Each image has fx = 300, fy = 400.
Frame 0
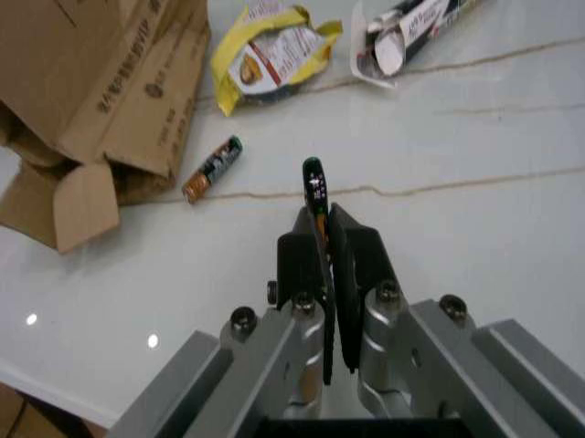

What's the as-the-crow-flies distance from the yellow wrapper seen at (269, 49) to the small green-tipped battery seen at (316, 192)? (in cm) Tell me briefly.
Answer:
It's about 11.0 centimetres.
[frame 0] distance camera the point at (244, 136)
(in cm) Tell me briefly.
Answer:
It's about 19.8 centimetres away.
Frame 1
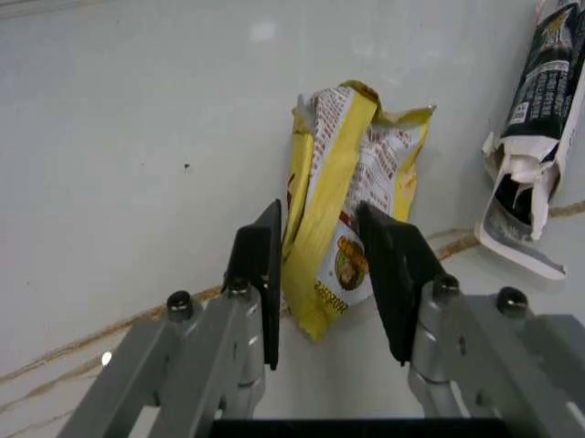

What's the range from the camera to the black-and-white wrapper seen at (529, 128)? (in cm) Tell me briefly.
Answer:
13.0 centimetres or so.
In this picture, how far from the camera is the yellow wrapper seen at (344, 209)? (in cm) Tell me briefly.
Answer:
Roughly 13.4 centimetres.
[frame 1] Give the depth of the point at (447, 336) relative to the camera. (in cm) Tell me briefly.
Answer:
It's 7.8 centimetres away.
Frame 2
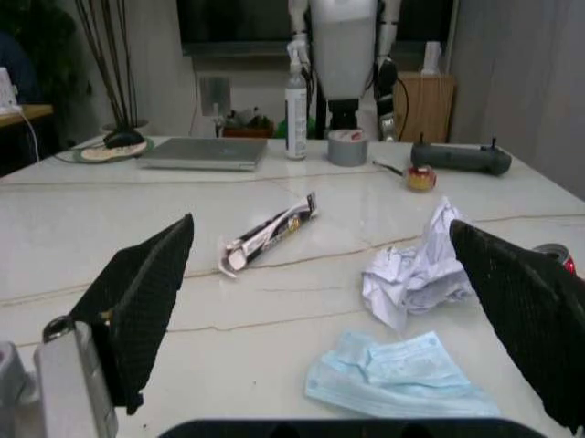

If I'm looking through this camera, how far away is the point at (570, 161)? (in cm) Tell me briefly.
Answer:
85.7 centimetres, roughly.
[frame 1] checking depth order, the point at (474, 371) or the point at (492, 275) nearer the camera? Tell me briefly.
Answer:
Going with the point at (474, 371).
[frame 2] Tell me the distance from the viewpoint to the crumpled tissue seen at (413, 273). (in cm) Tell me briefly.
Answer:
The depth is 36.7 centimetres.
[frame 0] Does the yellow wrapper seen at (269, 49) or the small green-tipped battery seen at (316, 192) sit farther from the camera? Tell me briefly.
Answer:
The yellow wrapper is deeper.
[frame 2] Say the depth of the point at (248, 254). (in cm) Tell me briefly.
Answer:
It's roughly 41.9 centimetres from the lens.
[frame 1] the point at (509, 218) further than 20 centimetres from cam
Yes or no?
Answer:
no
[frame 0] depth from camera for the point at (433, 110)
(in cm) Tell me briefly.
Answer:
Roughly 18.5 centimetres from the viewpoint.
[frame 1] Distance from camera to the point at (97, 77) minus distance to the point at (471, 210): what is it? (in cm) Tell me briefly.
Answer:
The gap is 9.0 centimetres.
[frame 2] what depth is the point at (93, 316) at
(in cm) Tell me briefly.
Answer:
Depth: 7.2 centimetres.
